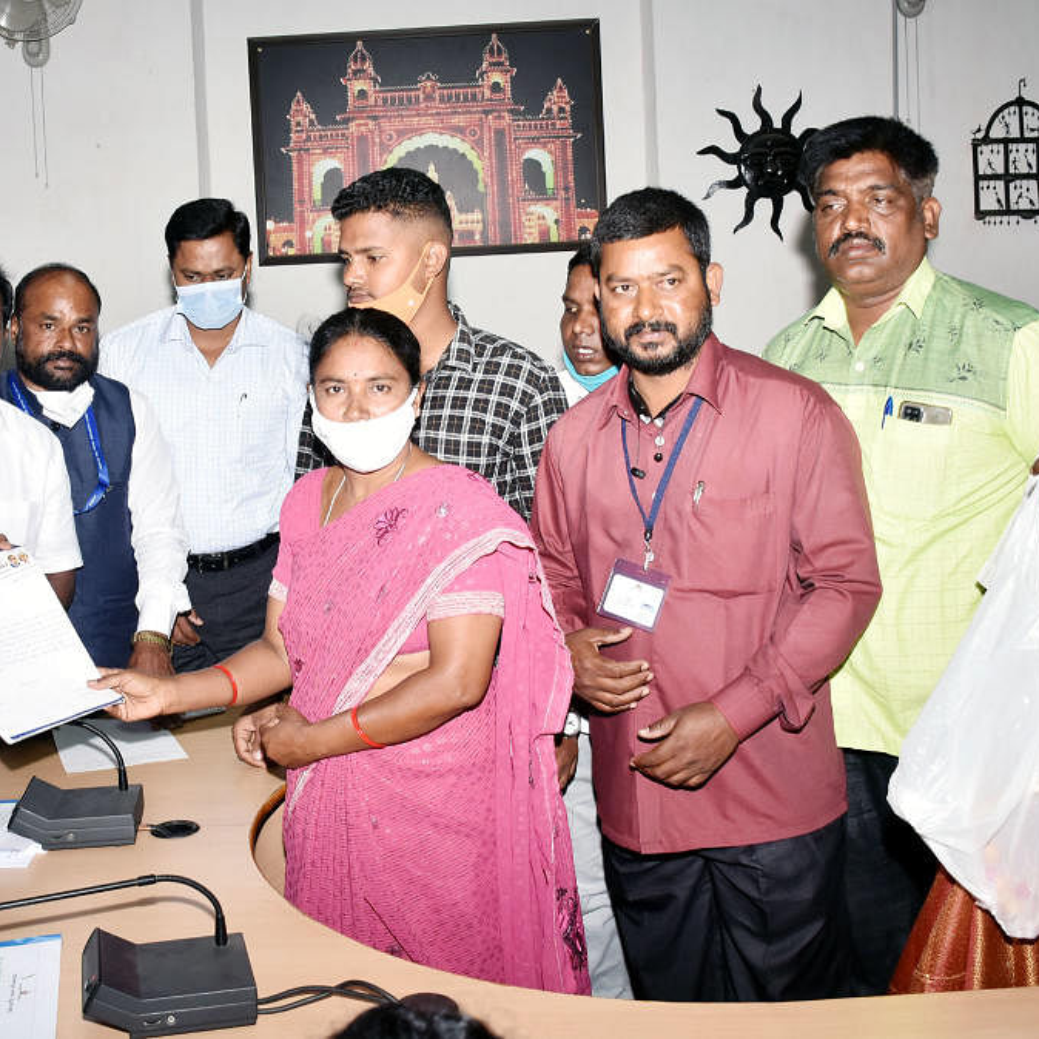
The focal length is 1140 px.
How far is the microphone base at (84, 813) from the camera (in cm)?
207.2
